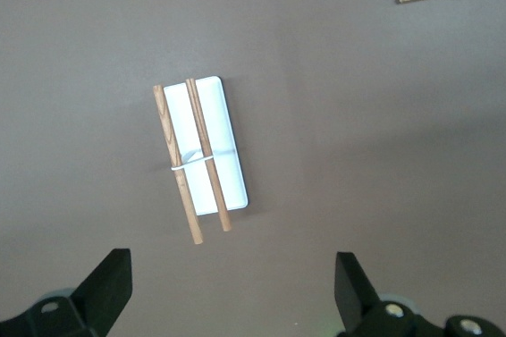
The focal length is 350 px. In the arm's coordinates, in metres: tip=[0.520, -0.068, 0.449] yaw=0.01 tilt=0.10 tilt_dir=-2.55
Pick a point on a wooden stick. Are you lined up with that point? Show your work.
Wooden stick: pixel (158, 89)
Where the gripper would land: (272, 138)
Offset right in the image ≈ -0.152 m
Offset up in the image ≈ 0.088 m
Image right, in the arm's axes = (cos(yaw), sin(yaw)) = (cos(0.01), sin(0.01)) = (1.000, 0.010)
Image up, in the arm's axes = (-sin(yaw), cos(yaw)) = (-0.010, 1.000)
Move = offset right × image right + offset up × image up = -0.152 × (1.000, 0.010) + 0.088 × (-0.010, 1.000) = (-0.153, 0.086) m
Goal = tip + move = (0.520, -0.068) + (-0.153, 0.086) = (0.367, 0.018) m
Length of the move = √((-0.153)² + 0.086²) = 0.176 m
Lined up (within 0.02 m)? 0.176 ≥ 0.02, so no
